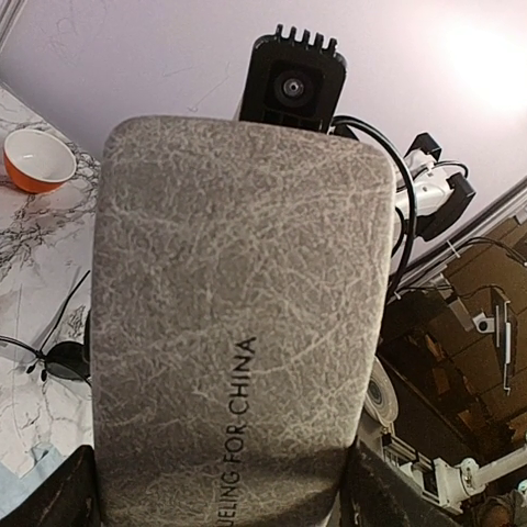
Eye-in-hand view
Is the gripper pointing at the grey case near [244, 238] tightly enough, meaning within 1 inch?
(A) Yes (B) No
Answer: (B) No
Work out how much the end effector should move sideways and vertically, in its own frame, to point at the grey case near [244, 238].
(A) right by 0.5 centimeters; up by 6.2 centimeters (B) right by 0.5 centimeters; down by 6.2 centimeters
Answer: (A) right by 0.5 centimeters; up by 6.2 centimeters
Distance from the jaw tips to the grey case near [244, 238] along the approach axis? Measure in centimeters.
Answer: 0.7 centimeters
